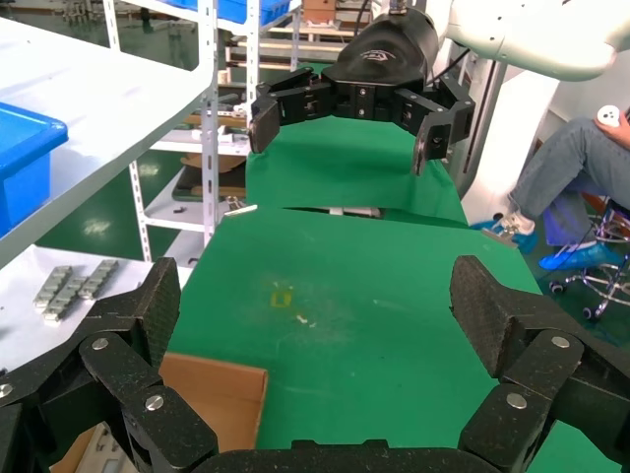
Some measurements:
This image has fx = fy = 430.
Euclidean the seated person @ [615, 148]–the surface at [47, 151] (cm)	206.9
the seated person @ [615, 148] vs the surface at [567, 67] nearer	surface at [567, 67]
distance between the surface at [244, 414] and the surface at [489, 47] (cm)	55.0
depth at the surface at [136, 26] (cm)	529.1
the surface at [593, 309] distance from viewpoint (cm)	231.2
